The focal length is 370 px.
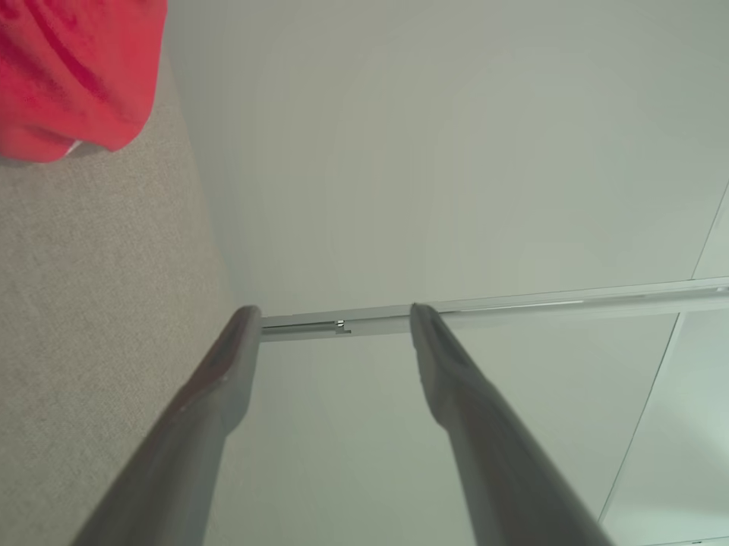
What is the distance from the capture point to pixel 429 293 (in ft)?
2.571

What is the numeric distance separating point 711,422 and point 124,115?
4.241 feet

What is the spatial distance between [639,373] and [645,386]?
0.156 ft

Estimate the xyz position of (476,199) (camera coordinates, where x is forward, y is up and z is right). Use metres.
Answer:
(0.704, 0.134, 0.205)

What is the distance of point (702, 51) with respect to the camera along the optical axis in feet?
2.021

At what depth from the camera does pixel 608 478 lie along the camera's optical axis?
1.033 metres

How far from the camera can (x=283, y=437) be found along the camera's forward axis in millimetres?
900

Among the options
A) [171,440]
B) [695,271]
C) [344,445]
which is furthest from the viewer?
[344,445]

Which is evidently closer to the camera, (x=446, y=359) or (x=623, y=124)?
(x=446, y=359)

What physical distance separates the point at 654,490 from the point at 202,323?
54.50 inches

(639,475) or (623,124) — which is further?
(639,475)

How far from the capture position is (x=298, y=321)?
2.624 feet

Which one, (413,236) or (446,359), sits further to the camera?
(413,236)

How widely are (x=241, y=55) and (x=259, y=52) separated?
1.15 inches

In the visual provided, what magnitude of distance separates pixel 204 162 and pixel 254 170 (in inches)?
3.41

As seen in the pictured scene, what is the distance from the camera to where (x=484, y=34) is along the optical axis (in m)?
0.591

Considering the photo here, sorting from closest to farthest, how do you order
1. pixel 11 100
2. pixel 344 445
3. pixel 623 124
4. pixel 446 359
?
1. pixel 446 359
2. pixel 11 100
3. pixel 623 124
4. pixel 344 445

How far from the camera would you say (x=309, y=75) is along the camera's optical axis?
0.600m

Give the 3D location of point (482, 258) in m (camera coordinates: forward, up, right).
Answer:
(0.758, 0.027, 0.234)

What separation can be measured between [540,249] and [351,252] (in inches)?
14.68

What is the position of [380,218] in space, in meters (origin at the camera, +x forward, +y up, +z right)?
(0.710, 0.101, 0.029)

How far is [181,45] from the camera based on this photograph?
0.547 m

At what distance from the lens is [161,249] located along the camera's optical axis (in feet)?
0.802
